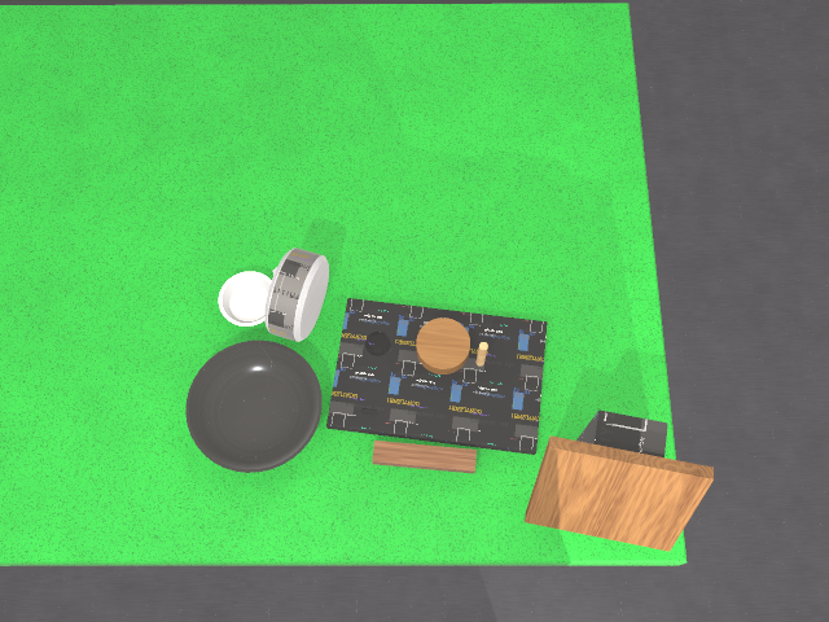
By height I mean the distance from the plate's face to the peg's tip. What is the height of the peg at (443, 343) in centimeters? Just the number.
1.7

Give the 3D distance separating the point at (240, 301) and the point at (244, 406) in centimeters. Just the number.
10.8

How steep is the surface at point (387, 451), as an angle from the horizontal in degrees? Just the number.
0

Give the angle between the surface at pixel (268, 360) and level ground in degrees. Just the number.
40

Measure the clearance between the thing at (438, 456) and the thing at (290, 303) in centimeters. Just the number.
11.6

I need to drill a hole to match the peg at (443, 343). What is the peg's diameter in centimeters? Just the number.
5.1

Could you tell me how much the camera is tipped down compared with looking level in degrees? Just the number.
69

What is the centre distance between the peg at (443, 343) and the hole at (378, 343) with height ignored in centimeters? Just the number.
6.3

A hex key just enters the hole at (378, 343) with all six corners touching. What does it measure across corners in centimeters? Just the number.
2.5

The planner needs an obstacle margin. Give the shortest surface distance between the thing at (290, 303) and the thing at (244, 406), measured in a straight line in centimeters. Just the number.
0.7

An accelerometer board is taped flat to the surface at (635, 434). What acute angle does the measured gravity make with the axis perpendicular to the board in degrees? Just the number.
0

